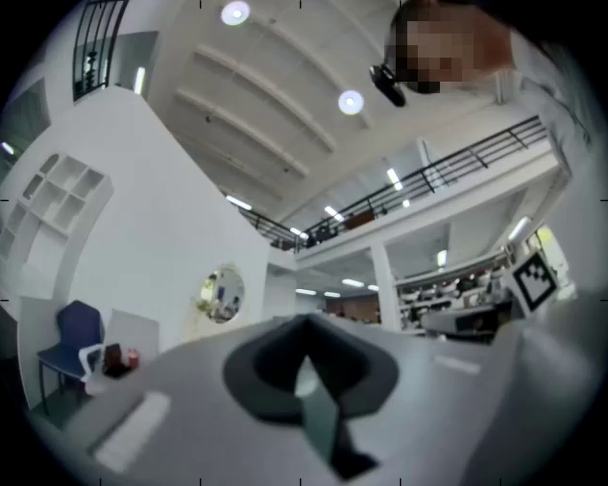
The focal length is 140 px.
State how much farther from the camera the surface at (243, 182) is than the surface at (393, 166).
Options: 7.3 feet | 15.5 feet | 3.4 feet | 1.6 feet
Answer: 3.4 feet
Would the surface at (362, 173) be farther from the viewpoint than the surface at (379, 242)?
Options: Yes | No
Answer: Yes
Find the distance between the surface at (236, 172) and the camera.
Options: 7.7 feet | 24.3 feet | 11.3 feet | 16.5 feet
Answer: 16.5 feet
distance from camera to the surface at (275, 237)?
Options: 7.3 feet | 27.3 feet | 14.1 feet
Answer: 14.1 feet
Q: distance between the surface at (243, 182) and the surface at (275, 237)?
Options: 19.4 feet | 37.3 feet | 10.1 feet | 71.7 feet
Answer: 10.1 feet
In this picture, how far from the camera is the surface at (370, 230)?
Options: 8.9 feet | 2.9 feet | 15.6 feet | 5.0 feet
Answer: 8.9 feet
